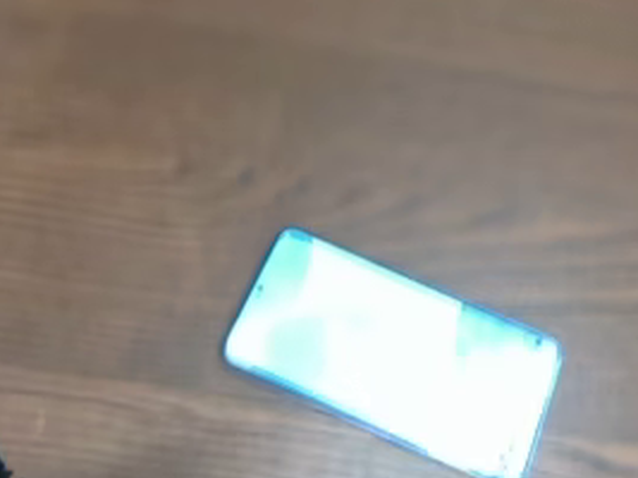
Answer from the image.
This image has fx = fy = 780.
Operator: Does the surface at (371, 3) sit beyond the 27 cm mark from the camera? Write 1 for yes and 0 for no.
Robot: 1
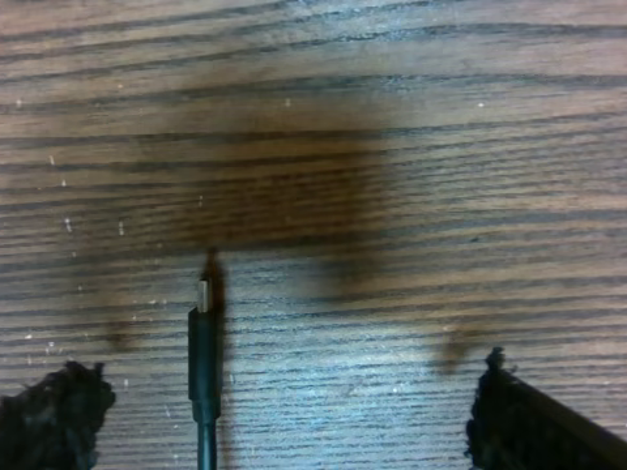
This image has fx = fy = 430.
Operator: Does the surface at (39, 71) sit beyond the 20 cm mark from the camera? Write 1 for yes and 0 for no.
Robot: 0
